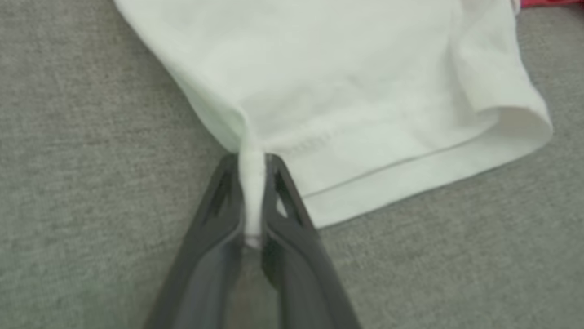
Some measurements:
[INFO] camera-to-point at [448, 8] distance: 136 millimeters
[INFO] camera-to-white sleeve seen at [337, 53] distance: 118 millimeters
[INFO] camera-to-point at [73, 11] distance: 90 millimeters
